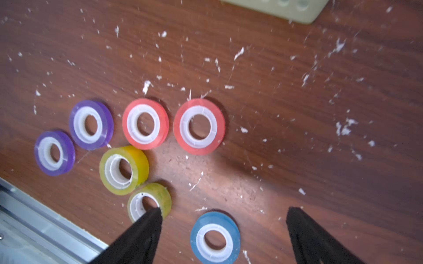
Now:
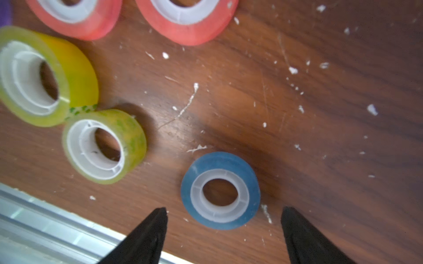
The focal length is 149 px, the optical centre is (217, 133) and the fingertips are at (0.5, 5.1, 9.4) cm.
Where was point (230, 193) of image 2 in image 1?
[221, 241]
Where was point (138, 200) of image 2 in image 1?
[161, 242]
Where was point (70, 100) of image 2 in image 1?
[137, 180]
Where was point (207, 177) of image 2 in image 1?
[206, 229]
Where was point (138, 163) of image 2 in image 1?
[165, 216]
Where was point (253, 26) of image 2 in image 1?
[232, 146]
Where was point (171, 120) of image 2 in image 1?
[187, 191]
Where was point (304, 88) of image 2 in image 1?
[261, 177]
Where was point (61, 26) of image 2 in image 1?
[138, 144]
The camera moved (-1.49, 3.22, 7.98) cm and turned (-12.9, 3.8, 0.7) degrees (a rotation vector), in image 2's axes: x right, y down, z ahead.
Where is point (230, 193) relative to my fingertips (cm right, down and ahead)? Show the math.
Match in image 1: (221, 241)
Lens distortion: small
Corrected for the turn = (221, 241) rotated by (12.9, -3.8, -0.7) degrees = (212, 196)
Shift in x = 212 - 230 = -18 px
Pixels from centre = 212 - 217 = -5 px
Depth = (focal length × move right - pixels from centre × move ahead) / shift = (149 × (-1.49) - (-5) × 7.98) / (-18) = (-222.01 - (-39.9)) / (-18) = -182.11 / (-18) = 10.1 cm
Right of the camera ≈ 0.9 cm
Down from the camera ≈ 3.8 cm
Offset = (right, down, depth) - fingertips = (0.9, 3.8, 10.1) - (0.5, 5.1, 9.4) = (0.4, -1.3, 0.7) cm
If I closed now, would that point be between the fingertips? maybe
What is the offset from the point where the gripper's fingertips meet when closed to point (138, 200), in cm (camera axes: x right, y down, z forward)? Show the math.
Match in image 1: (161, 242)
Lens distortion: small
Corrected for the turn = (161, 242) rotated by (12.9, -3.8, -0.7) degrees = (158, 200)
Shift in x = 158 - 138 = 20 px
Pixels from centre = 158 - 217 = -59 px
Depth = (focal length × move right - pixels from centre × move ahead) / shift = (149 × (-1.49) - (-59) × 7.98) / 20 = (-222.01 - (-470.82)) / 20 = 248.81 / 20 = 12.4 cm
Right of the camera ≈ -6.6 cm
Down from the camera ≈ 5.3 cm
Offset = (right, down, depth) - fingertips = (-6.6, 5.3, 12.4) - (0.5, 5.1, 9.4) = (-7.1, 0.2, 3.0) cm
If I closed now, would that point be between the fingertips? no
